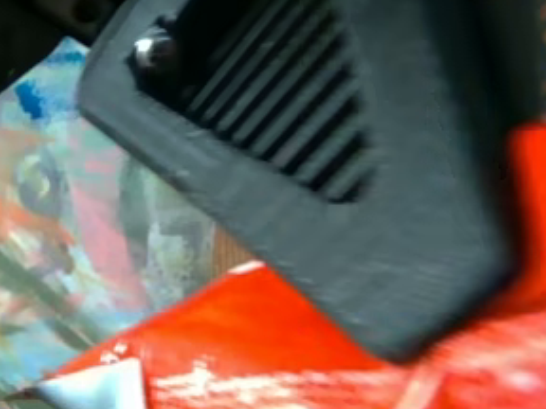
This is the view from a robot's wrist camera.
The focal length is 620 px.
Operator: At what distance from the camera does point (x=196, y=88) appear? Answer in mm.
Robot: 95 millimeters
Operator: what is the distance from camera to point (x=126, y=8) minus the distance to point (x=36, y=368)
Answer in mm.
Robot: -1198 millimeters
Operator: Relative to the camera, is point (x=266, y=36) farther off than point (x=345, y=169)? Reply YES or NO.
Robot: YES
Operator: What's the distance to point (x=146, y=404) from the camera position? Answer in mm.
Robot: 75 millimeters
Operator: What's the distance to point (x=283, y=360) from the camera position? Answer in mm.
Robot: 63 millimeters
